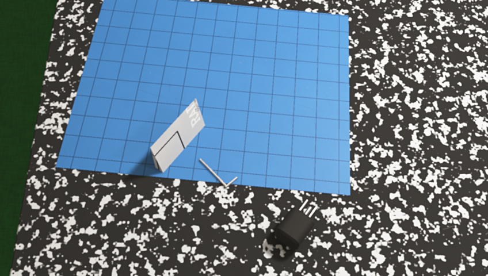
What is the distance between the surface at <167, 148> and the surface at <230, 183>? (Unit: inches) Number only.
3.3

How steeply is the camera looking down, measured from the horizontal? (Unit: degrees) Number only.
61

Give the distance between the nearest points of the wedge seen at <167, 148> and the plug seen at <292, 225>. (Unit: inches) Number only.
5.9

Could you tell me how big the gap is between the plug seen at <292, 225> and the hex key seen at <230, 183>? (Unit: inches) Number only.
2.9

